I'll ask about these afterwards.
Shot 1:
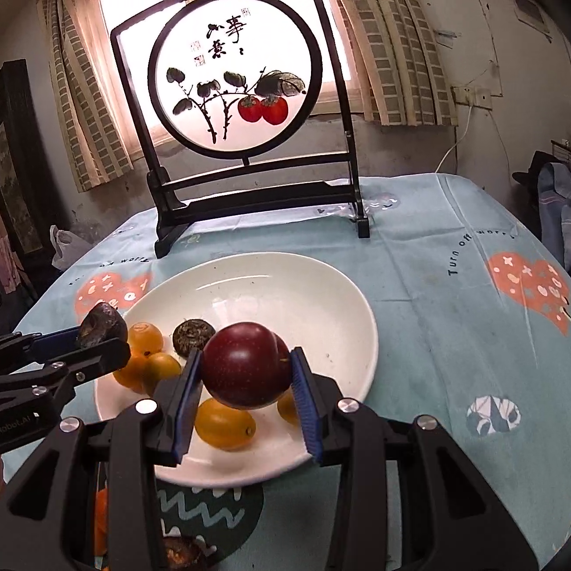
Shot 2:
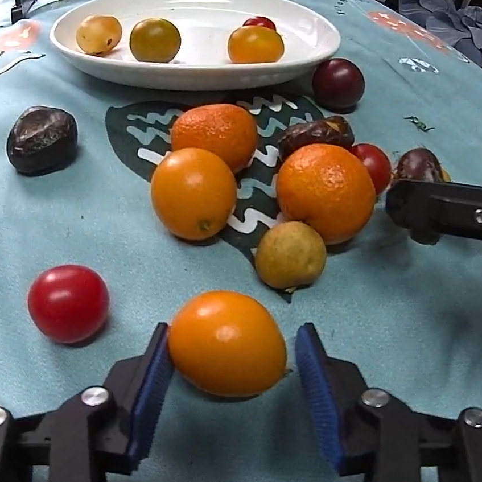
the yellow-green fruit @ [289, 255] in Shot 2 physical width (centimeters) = 2.9
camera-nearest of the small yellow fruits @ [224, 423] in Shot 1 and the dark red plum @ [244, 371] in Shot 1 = dark red plum
